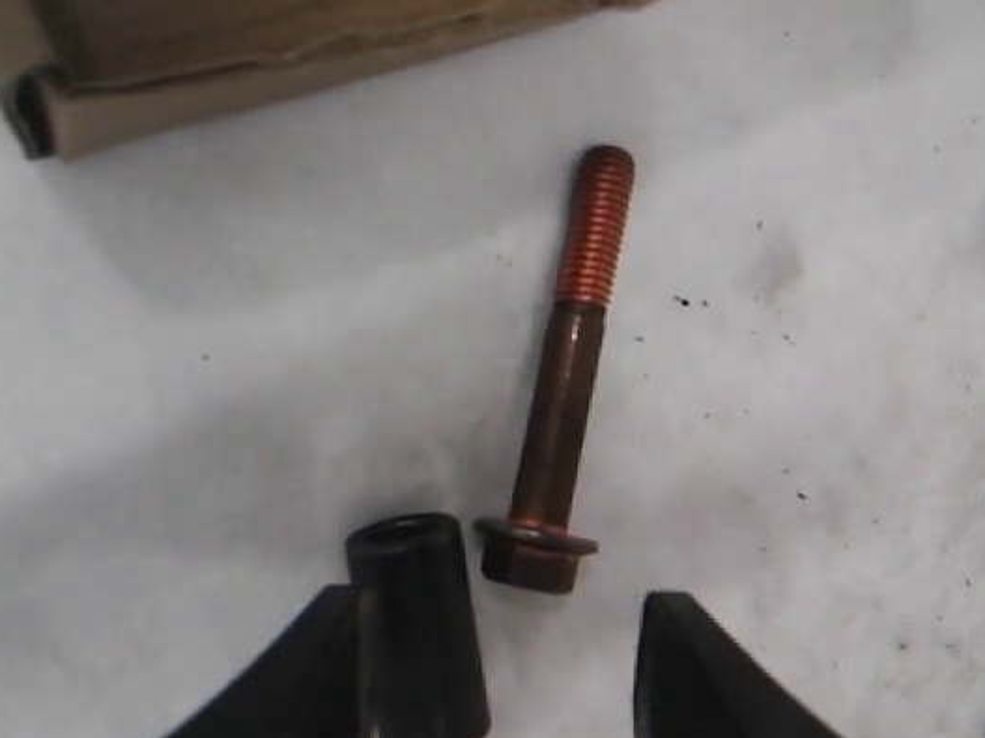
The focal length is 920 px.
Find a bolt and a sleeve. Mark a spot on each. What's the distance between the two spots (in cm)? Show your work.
Bolt: pixel (557, 383), depth ≈ 14.8 cm
Sleeve: pixel (419, 638), depth ≈ 13.4 cm
Difference across the image ≈ 4.3 cm
Depth difference = 14.8 − 13.4 = 1.4 cm
Straight-line distance = √(difference across the image² + depth difference²) = √(4.3² + 1.4²) = 4.5 cm
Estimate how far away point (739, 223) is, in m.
0.167
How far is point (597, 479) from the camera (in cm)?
15.9
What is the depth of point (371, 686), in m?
0.112
